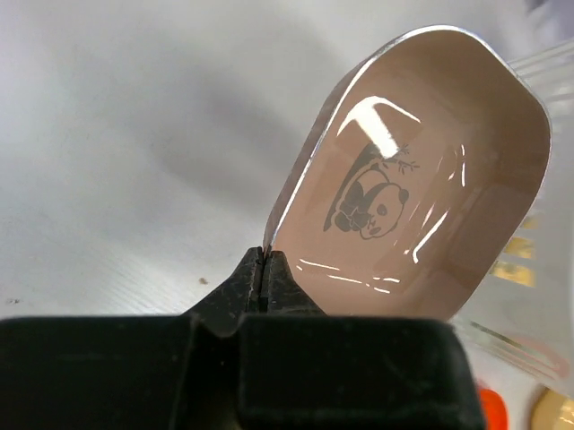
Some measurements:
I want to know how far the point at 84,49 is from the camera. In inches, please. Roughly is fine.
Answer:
9 inches
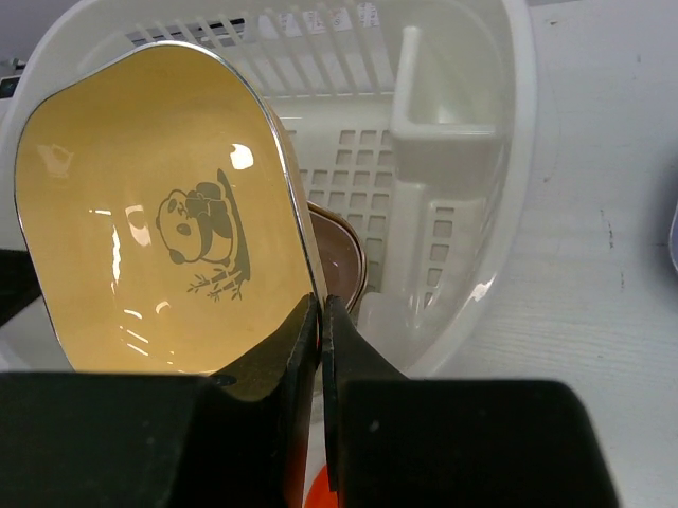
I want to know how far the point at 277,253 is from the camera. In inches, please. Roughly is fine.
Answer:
7 inches
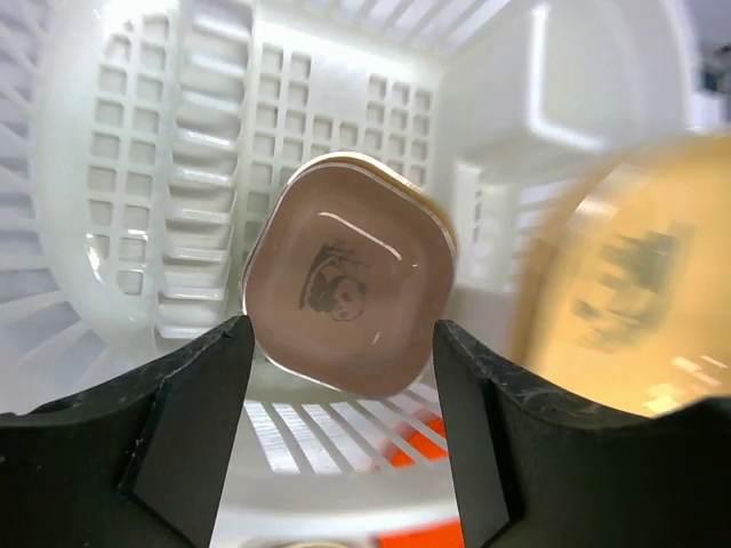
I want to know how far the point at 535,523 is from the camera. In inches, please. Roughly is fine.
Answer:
3 inches
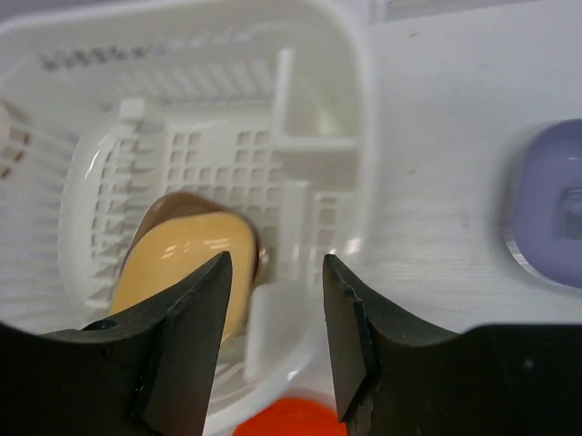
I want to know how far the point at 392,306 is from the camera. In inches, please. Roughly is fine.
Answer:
4 inches
